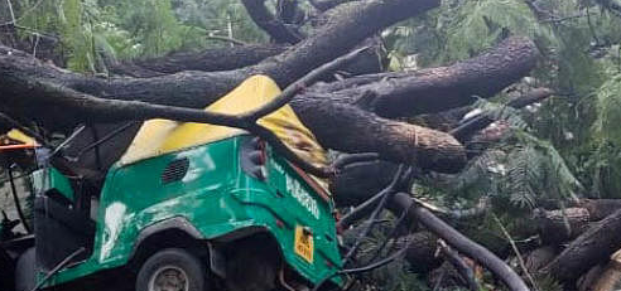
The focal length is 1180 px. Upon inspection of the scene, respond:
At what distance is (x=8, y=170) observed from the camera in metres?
7.86

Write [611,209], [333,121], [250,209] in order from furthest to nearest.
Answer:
[611,209] > [333,121] > [250,209]

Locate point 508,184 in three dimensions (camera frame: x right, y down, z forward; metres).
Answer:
(1.41, 0.28, 8.55)

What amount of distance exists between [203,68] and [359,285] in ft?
8.77

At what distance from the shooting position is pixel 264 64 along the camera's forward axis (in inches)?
335

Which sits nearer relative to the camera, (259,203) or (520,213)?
(259,203)

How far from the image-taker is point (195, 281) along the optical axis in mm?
6381

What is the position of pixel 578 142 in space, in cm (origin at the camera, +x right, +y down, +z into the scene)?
(229, -2, 1025)

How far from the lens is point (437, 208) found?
8.75m

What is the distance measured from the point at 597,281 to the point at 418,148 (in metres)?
1.76

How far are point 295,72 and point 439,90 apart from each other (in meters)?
1.12

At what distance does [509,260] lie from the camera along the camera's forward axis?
28.3 ft

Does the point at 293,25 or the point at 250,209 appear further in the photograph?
the point at 293,25

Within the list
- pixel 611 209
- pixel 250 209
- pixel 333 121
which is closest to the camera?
pixel 250 209

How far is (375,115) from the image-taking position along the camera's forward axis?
27.1 feet

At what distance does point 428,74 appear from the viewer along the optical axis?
8896 millimetres

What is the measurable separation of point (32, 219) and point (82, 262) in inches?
56.4

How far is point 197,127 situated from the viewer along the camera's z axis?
22.0 ft

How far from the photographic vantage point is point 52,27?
28.5ft

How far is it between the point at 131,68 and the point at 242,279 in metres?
3.33

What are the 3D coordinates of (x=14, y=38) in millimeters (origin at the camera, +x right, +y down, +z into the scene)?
(-2385, -865, 9410)

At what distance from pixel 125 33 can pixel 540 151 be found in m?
3.74
